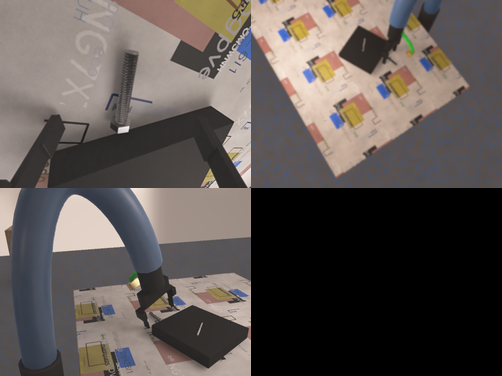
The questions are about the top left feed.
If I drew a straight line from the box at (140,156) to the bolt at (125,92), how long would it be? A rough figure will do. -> roughly 55 millimetres
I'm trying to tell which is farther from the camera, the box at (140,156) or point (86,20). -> Probably the box at (140,156).
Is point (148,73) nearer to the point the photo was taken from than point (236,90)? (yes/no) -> Yes.
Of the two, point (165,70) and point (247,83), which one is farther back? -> Looks like point (247,83).
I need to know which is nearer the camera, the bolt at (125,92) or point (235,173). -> Point (235,173).
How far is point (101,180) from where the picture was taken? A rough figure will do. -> Roughly 110 millimetres from the viewpoint.
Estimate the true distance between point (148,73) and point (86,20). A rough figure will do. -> 57 millimetres or so.
